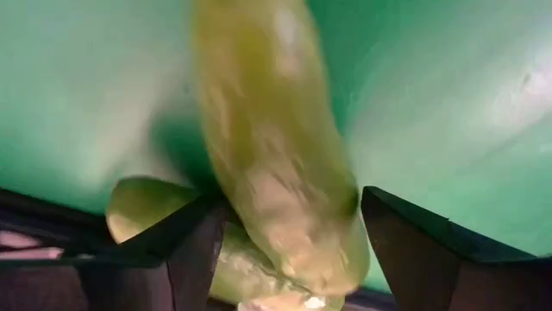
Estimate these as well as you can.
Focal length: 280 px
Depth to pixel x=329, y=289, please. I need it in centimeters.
11.6 cm.
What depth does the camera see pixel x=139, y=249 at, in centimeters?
6.1 cm.
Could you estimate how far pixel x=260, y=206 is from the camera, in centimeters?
9.9 cm.
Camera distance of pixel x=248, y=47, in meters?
0.075 m.
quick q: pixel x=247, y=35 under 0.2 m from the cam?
Yes.
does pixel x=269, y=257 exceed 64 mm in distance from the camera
Yes.
